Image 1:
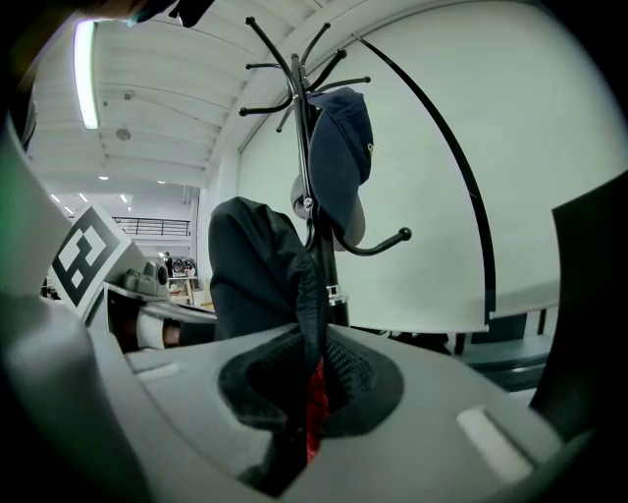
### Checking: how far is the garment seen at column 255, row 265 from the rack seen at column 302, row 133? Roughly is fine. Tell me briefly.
Roughly 220 millimetres.

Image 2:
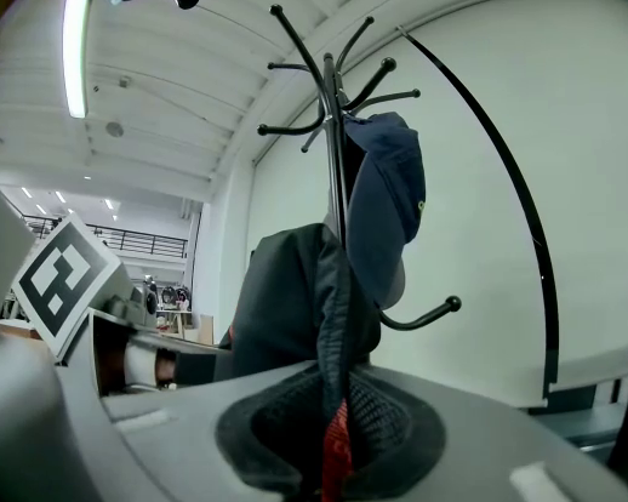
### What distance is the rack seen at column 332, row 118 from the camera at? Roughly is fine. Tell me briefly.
About 260 millimetres from the camera.

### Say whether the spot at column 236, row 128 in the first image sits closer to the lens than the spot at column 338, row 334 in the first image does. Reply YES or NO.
NO.

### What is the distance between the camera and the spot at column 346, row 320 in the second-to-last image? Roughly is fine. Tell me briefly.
About 178 millimetres.

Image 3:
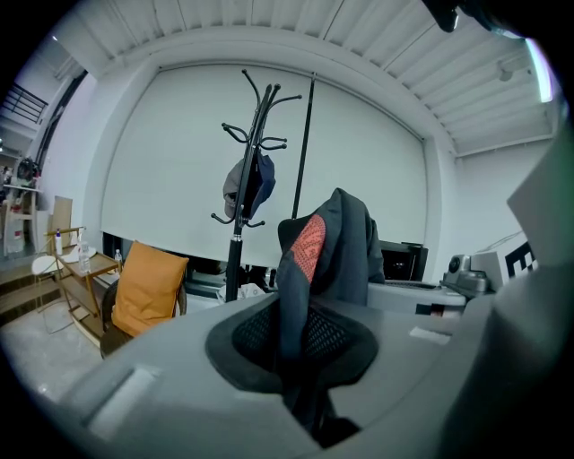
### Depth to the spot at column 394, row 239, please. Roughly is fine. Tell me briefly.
1143 millimetres from the camera.

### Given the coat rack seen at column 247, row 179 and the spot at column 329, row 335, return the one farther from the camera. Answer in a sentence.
The coat rack seen at column 247, row 179 is deeper.

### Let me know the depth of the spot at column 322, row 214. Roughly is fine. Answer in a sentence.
That's 107 millimetres.

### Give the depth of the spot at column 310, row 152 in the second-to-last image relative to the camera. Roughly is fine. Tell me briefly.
Close to 1090 millimetres.

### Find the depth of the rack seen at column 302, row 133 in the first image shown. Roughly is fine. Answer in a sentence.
I'd estimate 199 millimetres.

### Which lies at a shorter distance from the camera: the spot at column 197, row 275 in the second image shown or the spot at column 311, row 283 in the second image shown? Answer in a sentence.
The closer one is the spot at column 311, row 283 in the second image shown.

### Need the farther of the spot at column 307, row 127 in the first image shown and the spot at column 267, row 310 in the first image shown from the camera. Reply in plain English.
Looks like the spot at column 307, row 127 in the first image shown.

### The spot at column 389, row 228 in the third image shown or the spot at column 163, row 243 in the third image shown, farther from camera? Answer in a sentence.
The spot at column 389, row 228 in the third image shown is farther.

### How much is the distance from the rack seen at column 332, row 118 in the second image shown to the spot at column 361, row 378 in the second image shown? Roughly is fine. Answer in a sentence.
My estimate is 331 millimetres.

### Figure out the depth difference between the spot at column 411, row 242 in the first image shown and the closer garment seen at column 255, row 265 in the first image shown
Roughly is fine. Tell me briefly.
Around 325 millimetres, I think.

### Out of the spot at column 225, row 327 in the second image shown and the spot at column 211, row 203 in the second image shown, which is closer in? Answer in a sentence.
I'd say the spot at column 225, row 327 in the second image shown.

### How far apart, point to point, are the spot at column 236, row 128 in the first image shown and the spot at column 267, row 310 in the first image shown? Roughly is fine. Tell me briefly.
Approximately 2126 millimetres.

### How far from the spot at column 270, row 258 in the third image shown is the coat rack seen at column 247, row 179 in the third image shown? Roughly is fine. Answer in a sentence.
My estimate is 582 millimetres.

